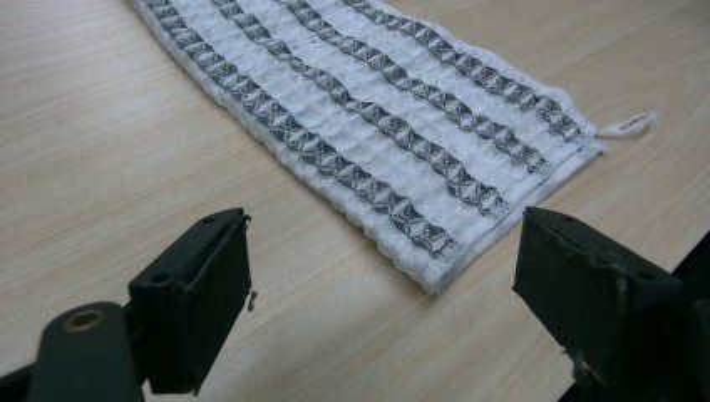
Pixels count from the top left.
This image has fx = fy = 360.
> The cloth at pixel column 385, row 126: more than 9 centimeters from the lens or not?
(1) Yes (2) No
1
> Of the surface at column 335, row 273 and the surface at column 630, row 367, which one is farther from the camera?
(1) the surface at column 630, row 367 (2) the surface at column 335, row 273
2
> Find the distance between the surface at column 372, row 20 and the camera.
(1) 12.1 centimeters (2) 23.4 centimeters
2
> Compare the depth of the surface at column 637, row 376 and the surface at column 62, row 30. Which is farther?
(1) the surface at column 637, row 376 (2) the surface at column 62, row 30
2
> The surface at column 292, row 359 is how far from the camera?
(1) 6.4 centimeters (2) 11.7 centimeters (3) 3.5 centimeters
2
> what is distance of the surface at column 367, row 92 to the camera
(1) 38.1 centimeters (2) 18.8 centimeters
2
